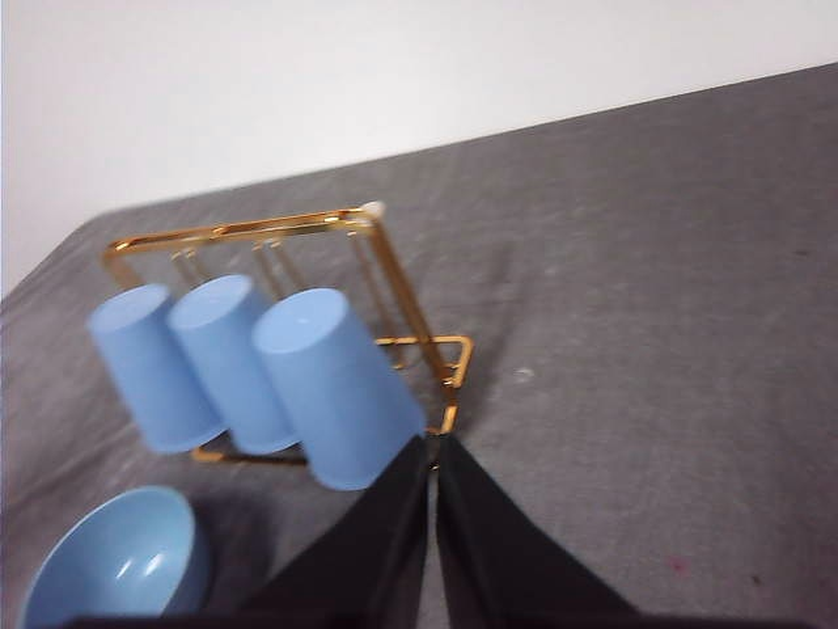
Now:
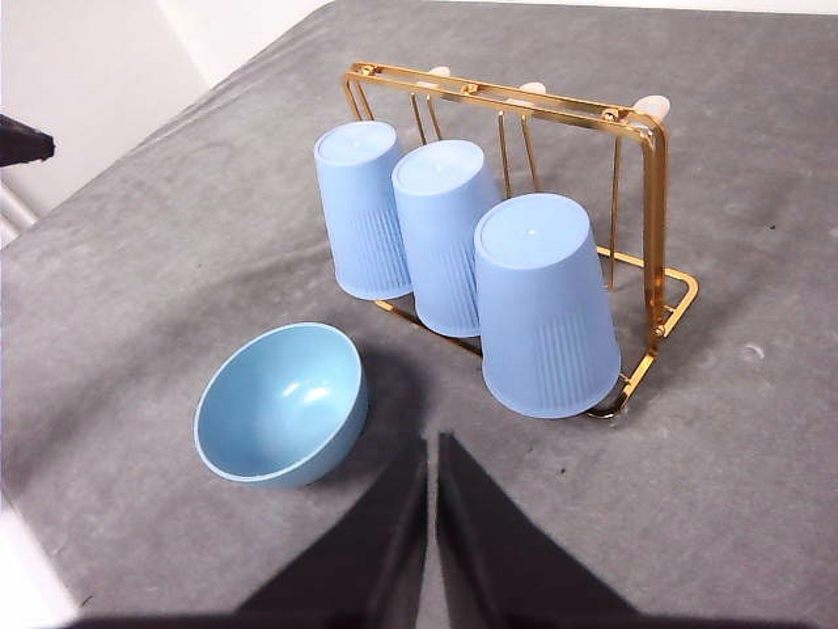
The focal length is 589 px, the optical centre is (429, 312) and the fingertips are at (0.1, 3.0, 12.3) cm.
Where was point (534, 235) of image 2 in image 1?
[305, 322]
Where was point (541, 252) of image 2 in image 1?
[314, 332]
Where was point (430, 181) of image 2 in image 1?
[206, 312]
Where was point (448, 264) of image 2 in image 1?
[248, 381]
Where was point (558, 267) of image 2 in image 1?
[332, 338]
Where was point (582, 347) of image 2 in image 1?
[379, 406]
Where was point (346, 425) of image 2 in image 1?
[188, 574]
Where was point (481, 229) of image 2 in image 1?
[259, 332]
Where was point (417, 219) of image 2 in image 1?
[205, 350]
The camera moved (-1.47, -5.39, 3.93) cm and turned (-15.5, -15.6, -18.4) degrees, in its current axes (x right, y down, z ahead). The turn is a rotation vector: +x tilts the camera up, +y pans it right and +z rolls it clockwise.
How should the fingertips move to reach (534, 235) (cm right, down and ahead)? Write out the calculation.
Match in image 1: (305, 322)
Lens distortion: small
Without the rotation = (305, 322) rotated by (15.5, 15.6, 18.4) degrees = (493, 147)
Parallax in y = 147 − 235 = -88 px
Pixels from centre = 147 − 312 = -165 px
Depth = (focal length × move down − pixels from centre × move ahead) ÷ parallax = (589 × (-5.39) − (-165) × 3.93) ÷ (-88) = (-3174.71 − (-648.45)) ÷ (-88) = -2526.26 ÷ (-88) = 28.7 cm
Right of the camera = (x − centre x) × depth ÷ focal length = (534 − 429) × 28.7 ÷ 589 = 5.1 cm
Down from the camera = (y − centre y) × depth ÷ focal length = (235 − 312) × 28.7 ÷ 589 = -3.8 cm
From the fingertips = (right, down, depth) − fingertips = (5.1, -3.8, 28.7) − (0.1, 3.0, 12.3) = (5.0, -6.8, 16.4) cm
Would the fingertips close on that exact spot? no
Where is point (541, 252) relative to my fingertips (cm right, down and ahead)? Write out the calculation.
Match in image 1: (314, 332)
Lens distortion: small
Without the rotation = (314, 332) rotated by (15.5, 15.6, 18.4) degrees = (499, 160)
Parallax in y = 160 − 252 = -92 px
Pixels from centre = 160 − 312 = -152 px
Depth = (focal length × move down − pixels from centre × move ahead) ÷ parallax = (589 × (-5.39) − (-152) × 3.93) ÷ (-92) = (-3174.71 − (-597.36)) ÷ (-92) = -2577.35 ÷ (-92) = 28.0 cm
Right of the camera = (x − centre x) × depth ÷ focal length = (541 − 429) × 28.0 ÷ 589 = 5.3 cm
Down from the camera = (y − centre y) × depth ÷ focal length = (252 − 312) × 28.0 ÷ 589 = -2.9 cm
From the fingertips = (right, down, depth) − fingertips = (5.3, -2.9, 28.0) − (0.1, 3.0, 12.3) = (5.2, -5.9, 15.7) cm
Would the fingertips close on that exact spot? no
